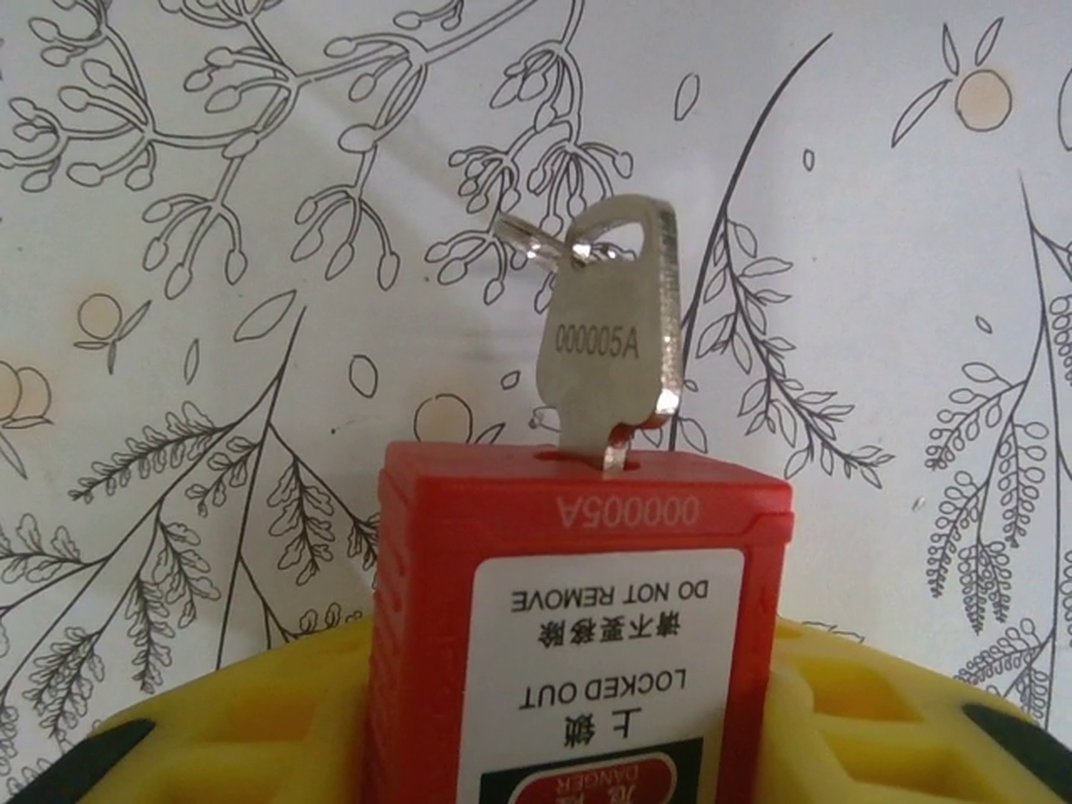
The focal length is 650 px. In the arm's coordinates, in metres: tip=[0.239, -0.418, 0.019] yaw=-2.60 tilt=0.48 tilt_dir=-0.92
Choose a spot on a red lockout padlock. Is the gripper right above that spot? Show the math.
Red lockout padlock: pixel (578, 593)
Going straight down, the gripper lands at: (554, 641)
Gap right in the image ~ 0.004 m
Gap up in the image ~ 0.017 m
Image right, in the arm's axes = (cos(yaw), sin(yaw)) = (cos(-2.60), sin(-2.60)) = (-0.857, -0.516)
Image up, in the arm's axes = (-sin(yaw), cos(yaw)) = (0.516, -0.857)
Move = gap right * image right + gap up * image up = 0.004 * (-0.857, -0.516) + 0.017 * (0.516, -0.857) = (0.005, -0.017) m
Target = tip + move = (0.239, -0.418) + (0.005, -0.017) = (0.244, -0.435) m
Length of the move = sqrt(0.005**2 + (-0.017)**2) = 0.018 m
Lined up (within 0.02 m)? 0.018 < 0.02, so yes
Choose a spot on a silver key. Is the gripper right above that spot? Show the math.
Silver key: pixel (608, 369)
Going straight down, the gripper lands at: (554, 641)
Gap right in the image ~ 0.007 m
Gap up in the image ~ 0.038 m
Image right, in the arm's axes = (cos(yaw), sin(yaw)) = (cos(-2.60), sin(-2.60)) = (-0.857, -0.516)
Image up, in the arm's axes = (-sin(yaw), cos(yaw)) = (0.516, -0.857)
Move = gap right * image right + gap up * image up = 0.007 * (-0.857, -0.516) + 0.038 * (0.516, -0.857) = (0.014, -0.036) m
Target = tip + move = (0.239, -0.418) + (0.014, -0.036) = (0.253, -0.454) m
Length of the move = sqrt(0.014**2 + (-0.036)**2) = 0.039 m
Lined up (within 0.02 m)? 0.039 >= 0.02, so no
